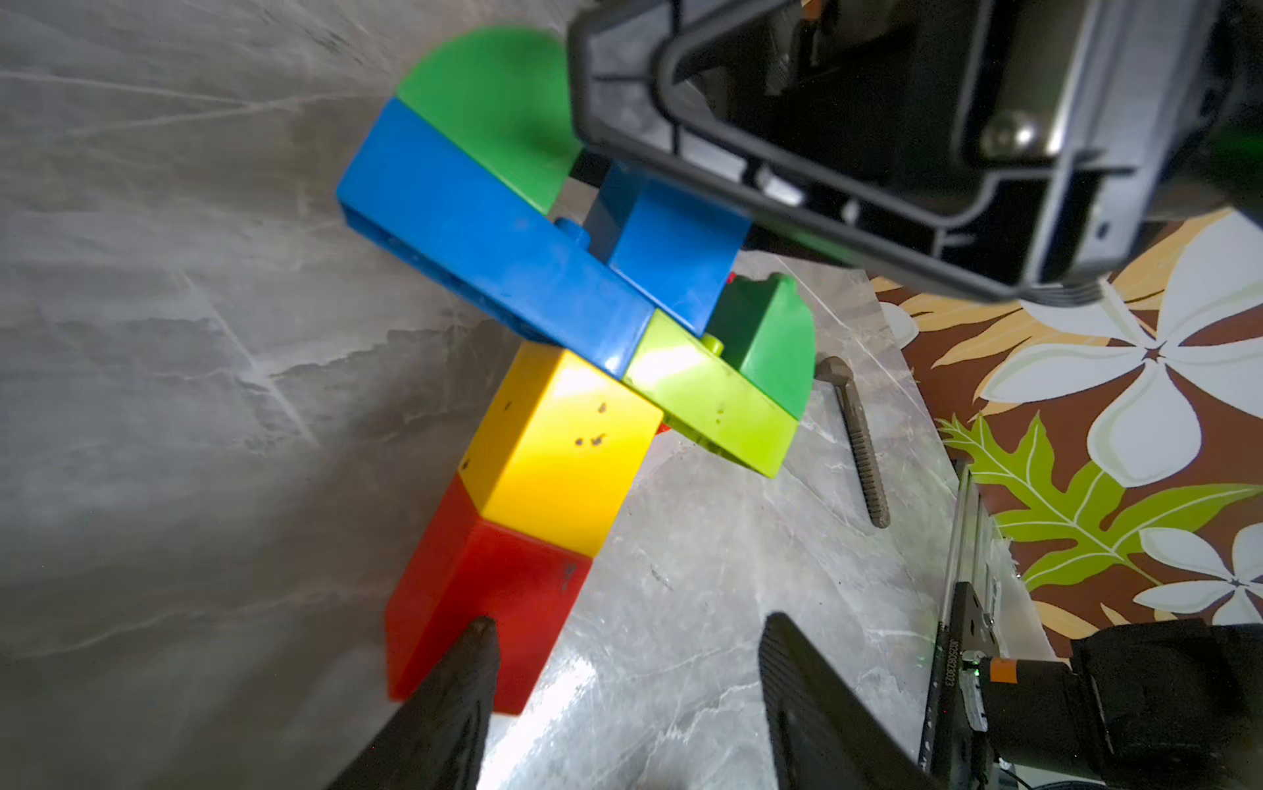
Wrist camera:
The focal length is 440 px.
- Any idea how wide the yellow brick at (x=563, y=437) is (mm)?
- 36 mm
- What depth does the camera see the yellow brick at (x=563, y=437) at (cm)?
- 9.3 cm
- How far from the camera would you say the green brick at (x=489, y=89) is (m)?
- 0.081 m
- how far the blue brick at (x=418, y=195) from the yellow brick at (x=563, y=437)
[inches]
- 2.0 in
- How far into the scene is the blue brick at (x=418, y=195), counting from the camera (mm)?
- 78 mm
